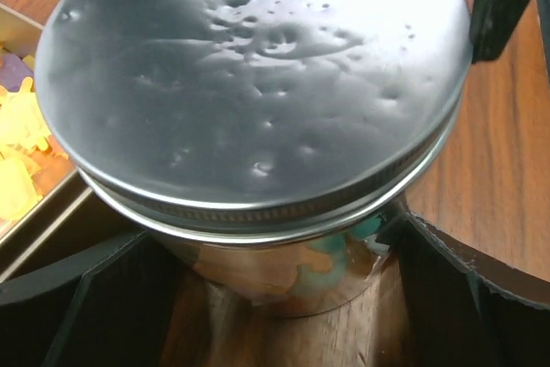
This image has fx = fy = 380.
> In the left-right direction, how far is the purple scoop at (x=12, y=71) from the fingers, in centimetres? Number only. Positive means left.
+14
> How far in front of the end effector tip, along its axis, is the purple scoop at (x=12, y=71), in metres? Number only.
0.08
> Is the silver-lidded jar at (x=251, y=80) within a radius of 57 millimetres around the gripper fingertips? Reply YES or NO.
NO
